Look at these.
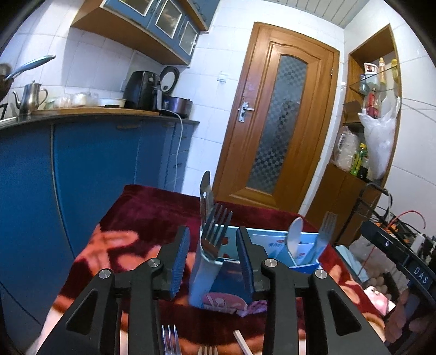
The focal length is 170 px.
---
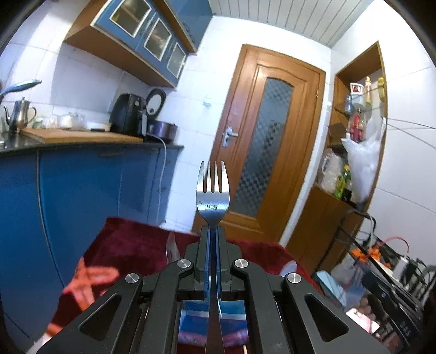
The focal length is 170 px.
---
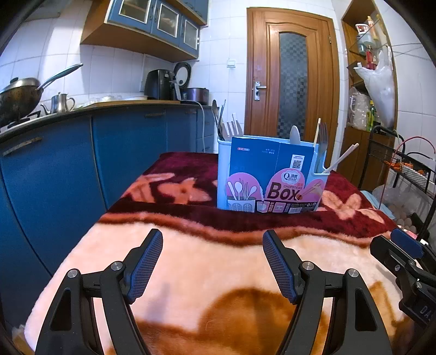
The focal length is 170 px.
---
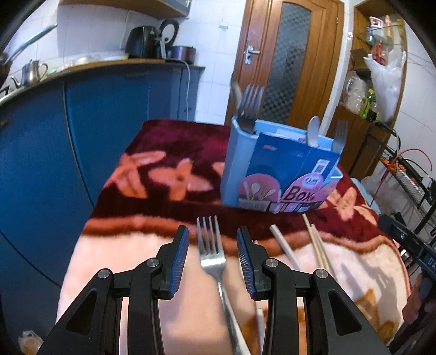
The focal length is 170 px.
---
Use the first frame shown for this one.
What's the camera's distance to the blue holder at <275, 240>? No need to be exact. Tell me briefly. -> About 214mm from the camera.
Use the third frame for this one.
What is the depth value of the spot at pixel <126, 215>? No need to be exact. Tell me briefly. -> Approximately 233mm.
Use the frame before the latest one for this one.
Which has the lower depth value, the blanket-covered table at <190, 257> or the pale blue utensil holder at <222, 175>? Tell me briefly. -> Going with the blanket-covered table.
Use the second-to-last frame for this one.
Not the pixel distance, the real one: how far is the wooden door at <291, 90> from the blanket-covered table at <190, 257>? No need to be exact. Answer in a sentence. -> It's about 1524mm.
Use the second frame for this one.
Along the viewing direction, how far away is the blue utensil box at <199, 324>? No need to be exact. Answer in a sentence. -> The depth is 143mm.
